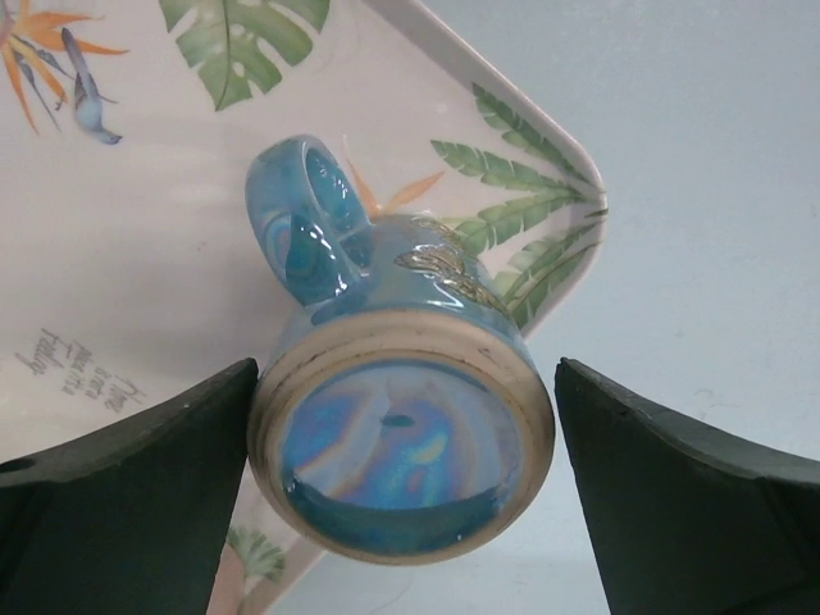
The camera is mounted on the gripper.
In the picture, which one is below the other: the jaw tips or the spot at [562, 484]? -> the spot at [562, 484]
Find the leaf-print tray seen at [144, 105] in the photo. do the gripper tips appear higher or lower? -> lower
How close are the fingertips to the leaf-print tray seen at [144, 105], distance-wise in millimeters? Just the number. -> 163
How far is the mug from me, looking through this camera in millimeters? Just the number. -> 120
